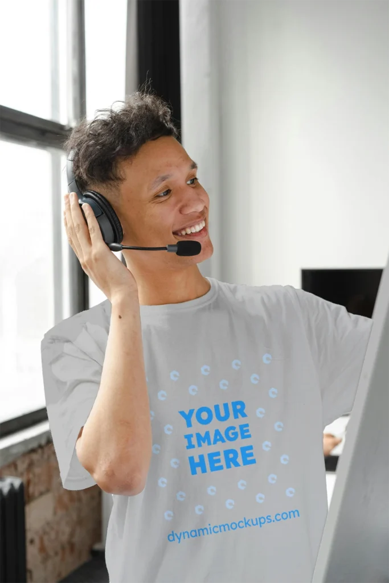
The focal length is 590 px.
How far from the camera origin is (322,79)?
2.74m

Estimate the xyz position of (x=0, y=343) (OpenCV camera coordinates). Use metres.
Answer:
(-0.78, 0.21, 2.35)

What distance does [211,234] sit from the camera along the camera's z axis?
291cm

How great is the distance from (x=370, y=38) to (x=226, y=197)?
3.19 ft

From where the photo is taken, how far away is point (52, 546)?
243cm

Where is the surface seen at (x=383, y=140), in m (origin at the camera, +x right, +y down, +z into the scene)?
(0.85, -0.68, 2.64)

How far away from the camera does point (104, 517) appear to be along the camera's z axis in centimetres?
272

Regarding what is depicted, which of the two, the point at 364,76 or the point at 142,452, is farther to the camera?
the point at 364,76

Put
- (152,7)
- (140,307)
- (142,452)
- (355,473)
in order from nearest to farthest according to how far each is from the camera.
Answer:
1. (355,473)
2. (142,452)
3. (140,307)
4. (152,7)

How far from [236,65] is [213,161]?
0.50 metres

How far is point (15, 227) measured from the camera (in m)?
2.45

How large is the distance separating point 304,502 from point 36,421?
5.54 ft

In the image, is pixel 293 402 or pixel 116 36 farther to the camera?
pixel 116 36

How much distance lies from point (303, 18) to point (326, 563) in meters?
2.96

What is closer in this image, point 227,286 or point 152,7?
point 227,286

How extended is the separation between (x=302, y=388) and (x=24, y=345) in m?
1.71

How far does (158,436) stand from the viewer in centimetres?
100

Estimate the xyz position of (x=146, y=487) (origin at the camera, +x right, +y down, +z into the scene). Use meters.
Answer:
(-0.08, 0.33, 0.99)

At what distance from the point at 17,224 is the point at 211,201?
3.05ft

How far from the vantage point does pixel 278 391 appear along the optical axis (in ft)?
3.44

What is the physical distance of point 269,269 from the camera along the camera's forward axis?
290cm

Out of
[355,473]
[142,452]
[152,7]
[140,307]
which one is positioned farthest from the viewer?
[152,7]

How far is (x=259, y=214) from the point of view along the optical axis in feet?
9.53
